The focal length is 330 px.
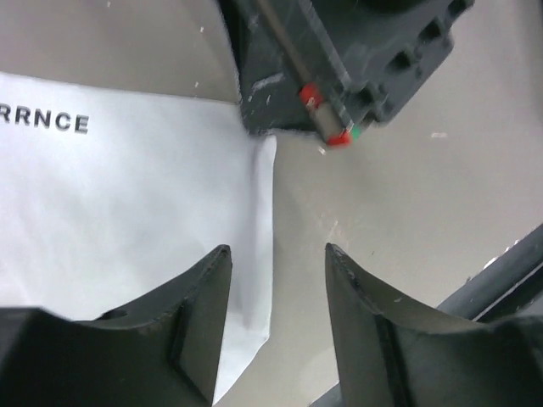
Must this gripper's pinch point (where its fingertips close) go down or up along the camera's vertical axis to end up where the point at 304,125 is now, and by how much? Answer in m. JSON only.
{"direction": "up", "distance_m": 0.049}

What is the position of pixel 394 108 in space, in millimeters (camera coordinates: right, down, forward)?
(34, -27, 95)

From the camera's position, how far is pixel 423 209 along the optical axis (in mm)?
204

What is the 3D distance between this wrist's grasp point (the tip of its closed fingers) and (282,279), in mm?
44

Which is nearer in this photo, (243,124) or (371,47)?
(371,47)

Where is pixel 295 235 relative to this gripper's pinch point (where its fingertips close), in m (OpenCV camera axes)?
(0.010, -0.002, 0.038)

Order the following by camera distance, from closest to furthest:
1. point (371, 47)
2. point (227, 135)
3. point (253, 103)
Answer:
point (371, 47) < point (253, 103) < point (227, 135)

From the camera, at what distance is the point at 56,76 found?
0.158 meters

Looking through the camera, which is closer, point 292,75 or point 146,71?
point 292,75

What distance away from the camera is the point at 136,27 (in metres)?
0.164

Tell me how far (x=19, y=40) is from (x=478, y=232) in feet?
0.903

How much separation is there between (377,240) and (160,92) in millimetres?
146

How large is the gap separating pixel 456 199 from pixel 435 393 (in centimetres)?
18.5

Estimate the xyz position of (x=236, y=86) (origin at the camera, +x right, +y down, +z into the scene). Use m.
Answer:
(-0.021, -0.062, 0.176)

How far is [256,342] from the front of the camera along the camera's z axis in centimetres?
18.5

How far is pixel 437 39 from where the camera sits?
0.335 ft

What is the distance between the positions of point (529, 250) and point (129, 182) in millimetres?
259

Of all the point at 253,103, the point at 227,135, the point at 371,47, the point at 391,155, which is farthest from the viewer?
the point at 391,155

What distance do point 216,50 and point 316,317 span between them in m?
0.158

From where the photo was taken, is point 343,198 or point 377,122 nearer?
point 377,122

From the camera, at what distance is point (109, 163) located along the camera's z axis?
0.540 ft

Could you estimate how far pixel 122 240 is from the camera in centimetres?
16.8

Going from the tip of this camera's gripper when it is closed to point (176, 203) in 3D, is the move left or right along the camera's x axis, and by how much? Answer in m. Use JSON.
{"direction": "left", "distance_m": 0.052}

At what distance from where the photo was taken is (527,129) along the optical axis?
0.713ft

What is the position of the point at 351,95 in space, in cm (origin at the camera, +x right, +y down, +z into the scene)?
(1.9, -2.7, 8.3)

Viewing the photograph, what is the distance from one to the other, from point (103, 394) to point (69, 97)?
0.156 metres

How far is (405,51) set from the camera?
0.290ft
